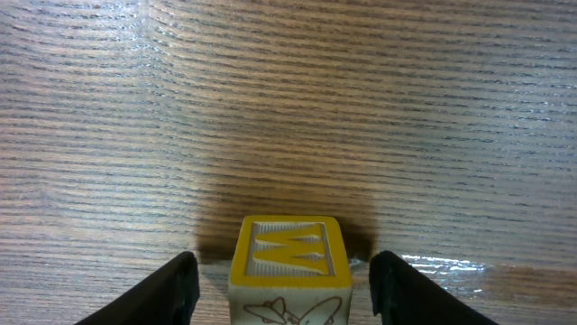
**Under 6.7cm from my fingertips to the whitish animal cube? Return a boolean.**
true

